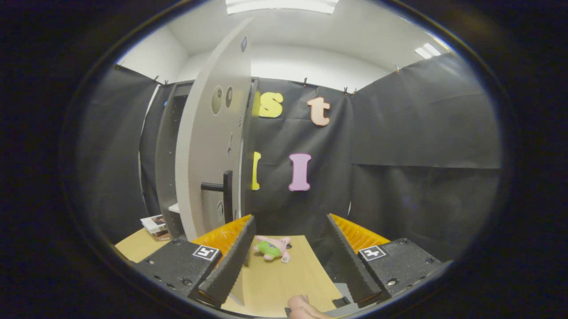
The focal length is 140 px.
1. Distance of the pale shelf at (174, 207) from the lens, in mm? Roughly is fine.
447
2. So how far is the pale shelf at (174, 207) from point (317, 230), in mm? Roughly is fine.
1030
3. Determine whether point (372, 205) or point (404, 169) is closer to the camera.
point (404, 169)
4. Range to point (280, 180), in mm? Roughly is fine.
988
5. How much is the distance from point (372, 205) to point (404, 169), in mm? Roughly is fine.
354
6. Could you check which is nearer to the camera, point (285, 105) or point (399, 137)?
point (399, 137)
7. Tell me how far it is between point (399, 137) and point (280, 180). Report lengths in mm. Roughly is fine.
831
